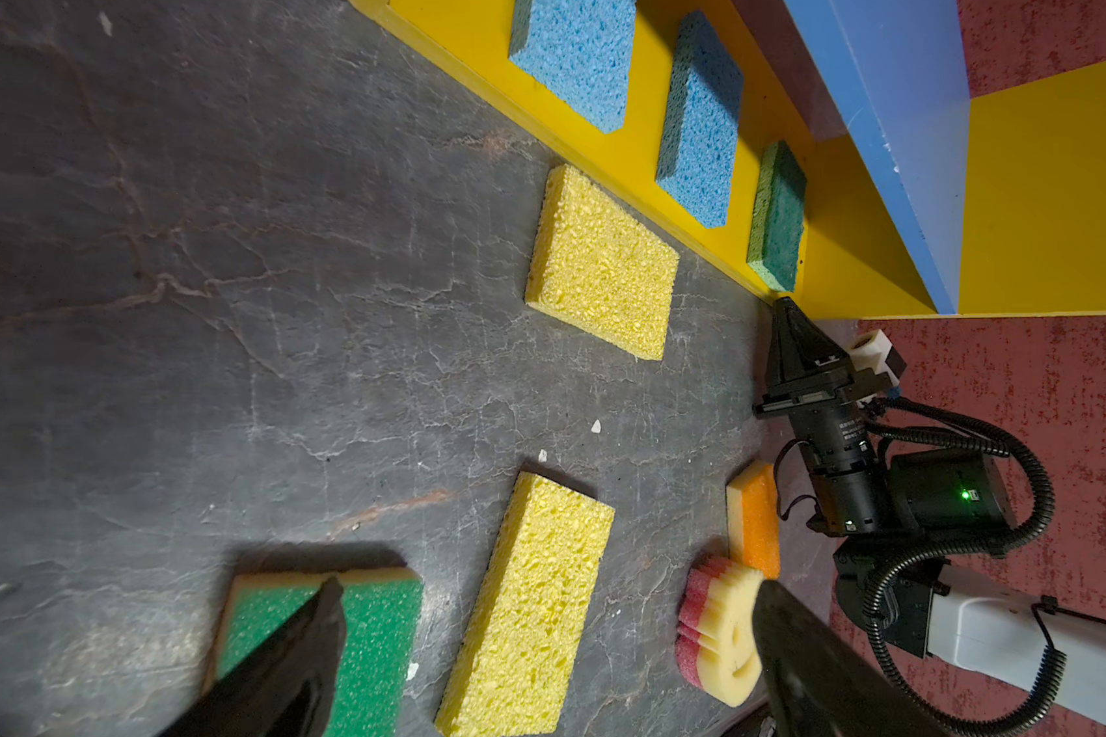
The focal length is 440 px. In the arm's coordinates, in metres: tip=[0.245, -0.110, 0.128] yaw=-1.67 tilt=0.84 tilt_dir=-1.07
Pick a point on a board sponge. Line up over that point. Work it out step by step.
Board sponge: pixel (521, 641)
Where the gripper would land: (346, 483)
Offset right in the picture ~ 0.081 m
Offset up in the picture ~ -0.091 m
Picture right, in the arm's axes = (cos(yaw), sin(yaw)) = (cos(-1.67), sin(-1.67)) = (-0.099, -0.995)
Picture up, in the arm's axes = (-sin(yaw), cos(yaw)) = (0.995, -0.099)
Move = offset right * picture right + offset up * picture up = 0.081 * (-0.099, -0.995) + (-0.091) * (0.995, -0.099) = (-0.099, -0.072) m
Goal = tip + move = (0.245, -0.110) + (-0.099, -0.072) = (0.146, -0.182) m
Distance to move = sqrt((-0.099)**2 + (-0.072)**2) = 0.122 m
Already lined up (within 0.02 m)? 0.122 >= 0.02, so no
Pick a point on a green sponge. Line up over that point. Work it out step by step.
Green sponge: pixel (772, 255)
Where the gripper would land: (346, 483)
Offset right in the picture ~ 0.356 m
Offset up in the picture ~ 0.127 m
Picture right, in the arm's axes = (cos(yaw), sin(yaw)) = (cos(-1.67), sin(-1.67)) = (-0.099, -0.995)
Picture up, in the arm's axes = (-sin(yaw), cos(yaw)) = (0.995, -0.099)
Move = offset right * picture right + offset up * picture up = 0.356 * (-0.099, -0.995) + 0.127 * (0.995, -0.099) = (0.091, -0.367) m
Goal = tip + move = (0.245, -0.110) + (0.091, -0.367) = (0.336, -0.477) m
Distance to move = sqrt(0.091**2 + (-0.367)**2) = 0.378 m
Already lined up (within 0.02 m)? 0.378 >= 0.02, so no
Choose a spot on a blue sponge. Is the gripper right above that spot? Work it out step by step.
Blue sponge: pixel (707, 79)
Where the gripper would land: (346, 483)
Offset right in the picture ~ 0.240 m
Offset up in the picture ~ 0.231 m
Picture right, in the arm's axes = (cos(yaw), sin(yaw)) = (cos(-1.67), sin(-1.67)) = (-0.099, -0.995)
Picture up, in the arm's axes = (-sin(yaw), cos(yaw)) = (0.995, -0.099)
Move = offset right * picture right + offset up * picture up = 0.240 * (-0.099, -0.995) + 0.231 * (0.995, -0.099) = (0.206, -0.262) m
Goal = tip + move = (0.245, -0.110) + (0.206, -0.262) = (0.451, -0.372) m
Distance to move = sqrt(0.206**2 + (-0.262)**2) = 0.333 m
Lined up (within 0.02 m)? 0.333 >= 0.02, so no
